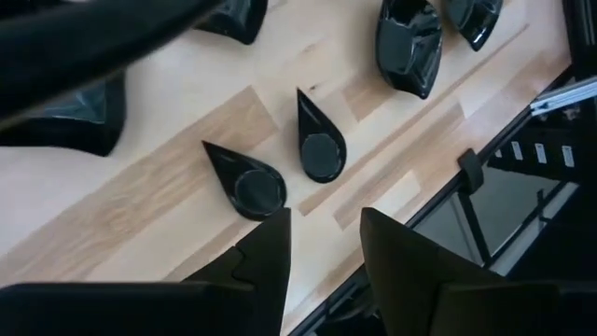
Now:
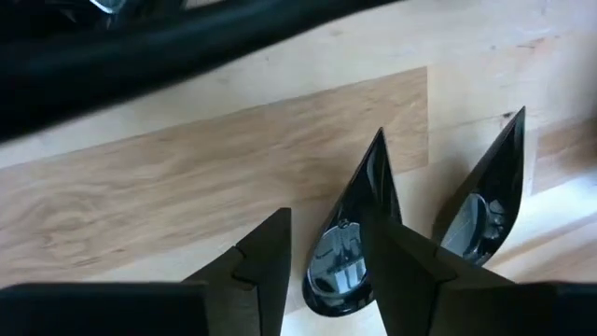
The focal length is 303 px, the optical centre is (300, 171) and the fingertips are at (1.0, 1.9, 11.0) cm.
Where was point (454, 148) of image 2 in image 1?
[290, 115]
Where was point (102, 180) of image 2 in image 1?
[121, 192]
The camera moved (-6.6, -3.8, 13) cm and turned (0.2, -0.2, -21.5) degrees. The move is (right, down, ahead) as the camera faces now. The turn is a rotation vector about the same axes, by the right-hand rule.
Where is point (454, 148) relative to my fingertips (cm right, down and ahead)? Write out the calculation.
Match in image 1: (290, 115)
Lens distortion: small
Without the rotation = (290, 115) rotated by (-0.2, 0.2, 21.5) degrees = (312, 116)
Parallax in x = 312 - 454 = -142 px
Pixels from centre = 312 - 300 = 12 px
Depth = (focal length * move right - pixels from centre * move ahead) / parallax = (303 * (-6.6) - 12 * 13) / (-142) = (-1999.8 - 156) / (-142) = -2155.8 / (-142) = 15.2 cm
Right of the camera = (x - centre x) * depth / focal length = (454 - 300) * 15.2 / 303 = 7.7 cm
Down from the camera = (y - centre y) * depth / focal length = (148 - 171) * 15.2 / 303 = -1.2 cm
From the fingertips = (right, down, depth) - fingertips = (7.7, -1.2, 15.2) - (1.0, 1.9, 11.0) = (6.7, -3.1, 4.2) cm
Between the fingers? no
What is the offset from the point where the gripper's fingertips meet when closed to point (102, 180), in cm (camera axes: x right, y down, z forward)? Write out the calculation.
Match in image 1: (121, 192)
Lens distortion: small
Without the rotation = (121, 192) rotated by (-0.2, 0.2, 21.5) degrees = (127, 126)
Parallax in y = 126 - 180 = -54 px
Pixels from centre = 126 - 171 = -45 px
Depth = (focal length * move down - pixels from centre * move ahead) / parallax = (303 * (-3.8) - (-45) * 13) / (-54) = (-1151.4 - (-585)) / (-54) = -566.4 / (-54) = 10.5 cm
Right of the camera = (x - centre x) * depth / focal length = (102 - 300) * 10.5 / 303 = -6.9 cm
Down from the camera = (y - centre y) * depth / focal length = (180 - 171) * 10.5 / 303 = 0.3 cm
From the fingertips = (right, down, depth) - fingertips = (-6.9, 0.3, 10.5) - (1.0, 1.9, 11.0) = (-7.9, -1.6, -0.5) cm
Between the fingers? no
